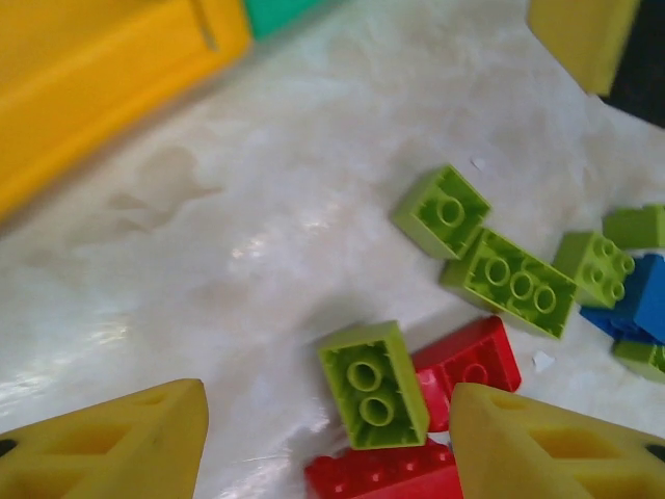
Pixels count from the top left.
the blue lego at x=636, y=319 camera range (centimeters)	20.8
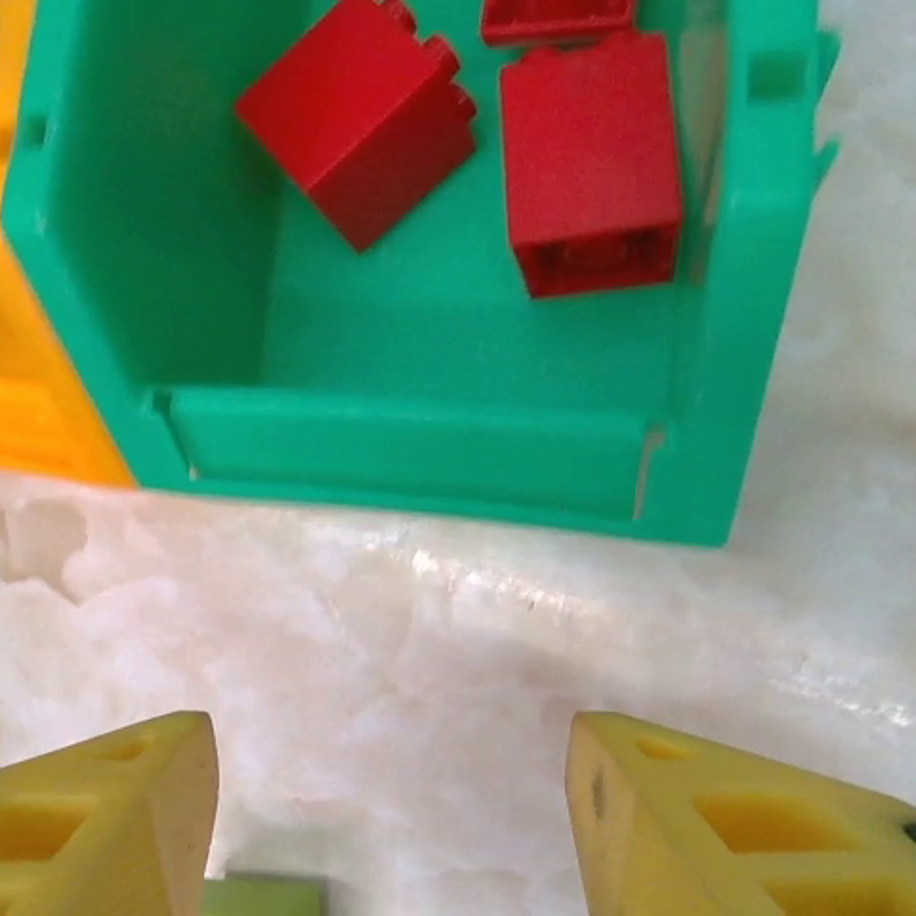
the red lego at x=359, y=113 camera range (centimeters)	15.5
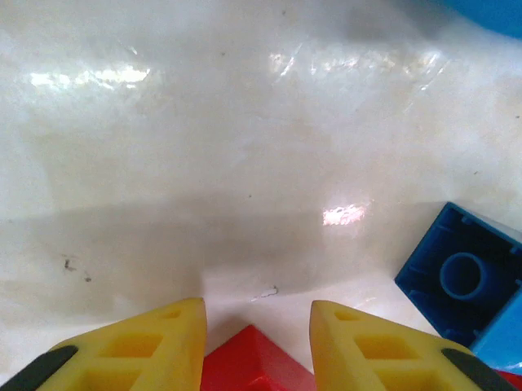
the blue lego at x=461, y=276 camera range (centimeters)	9.0
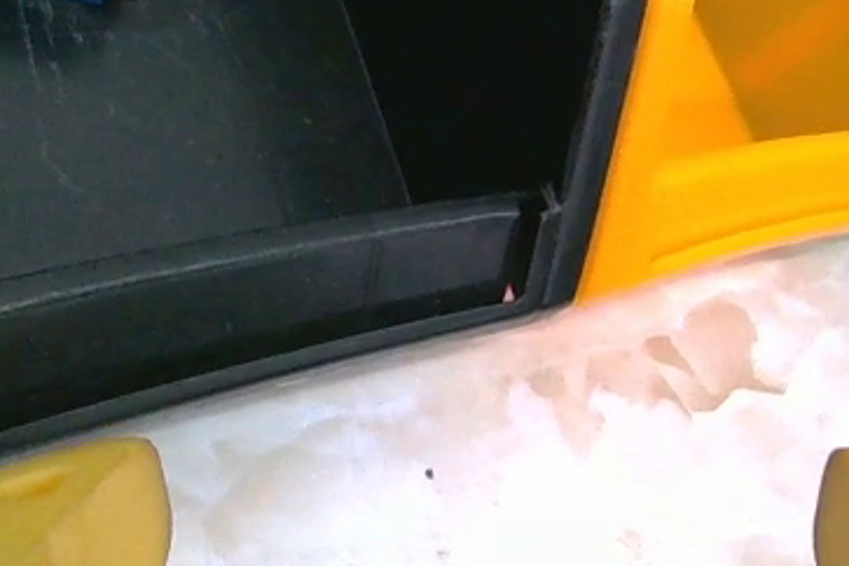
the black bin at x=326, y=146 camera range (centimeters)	20.0
